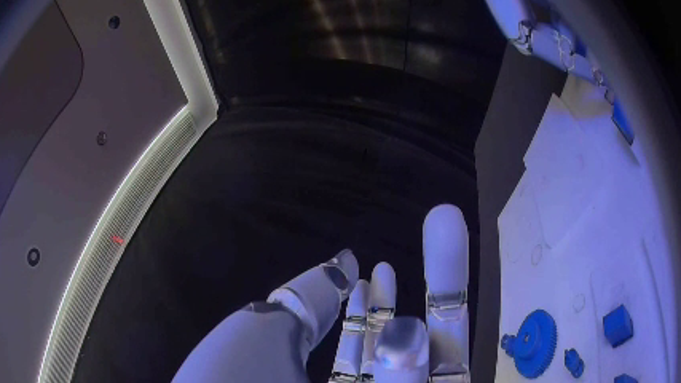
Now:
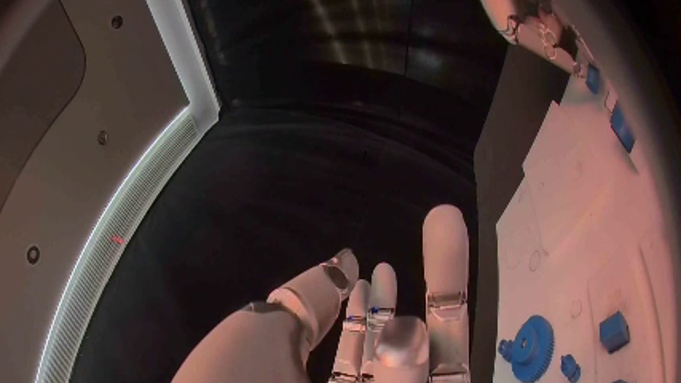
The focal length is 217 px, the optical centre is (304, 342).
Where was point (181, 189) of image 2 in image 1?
[180, 188]
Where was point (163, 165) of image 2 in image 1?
[162, 164]
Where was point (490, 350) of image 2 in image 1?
[492, 345]
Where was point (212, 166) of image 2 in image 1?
[212, 165]
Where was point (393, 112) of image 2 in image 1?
[392, 108]
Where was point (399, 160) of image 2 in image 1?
[399, 156]
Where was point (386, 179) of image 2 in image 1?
[386, 175]
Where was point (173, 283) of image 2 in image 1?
[173, 282]
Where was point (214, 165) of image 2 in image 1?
[213, 163]
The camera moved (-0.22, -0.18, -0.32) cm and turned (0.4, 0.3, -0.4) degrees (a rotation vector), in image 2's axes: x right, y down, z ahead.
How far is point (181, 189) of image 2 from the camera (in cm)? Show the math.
Match in image 1: (180, 188)
Lens distortion: too large to triangulate
Depth by eye ≈ 119.7 cm
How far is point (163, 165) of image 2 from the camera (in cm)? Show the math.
Match in image 1: (162, 164)
Lens distortion: too large to triangulate
Depth by eye ≈ 131.3 cm
